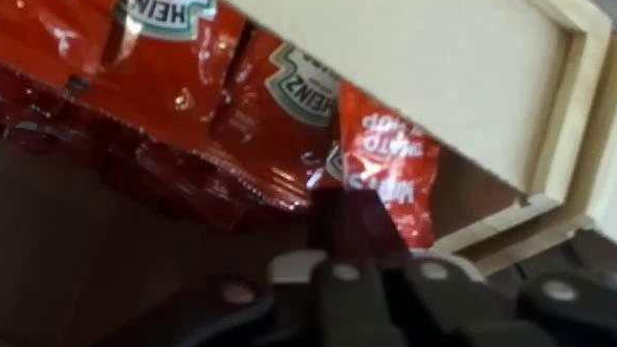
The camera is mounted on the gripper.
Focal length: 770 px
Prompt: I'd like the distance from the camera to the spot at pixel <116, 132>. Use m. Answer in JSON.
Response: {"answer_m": 0.220}

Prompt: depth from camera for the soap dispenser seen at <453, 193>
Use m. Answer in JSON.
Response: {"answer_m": null}

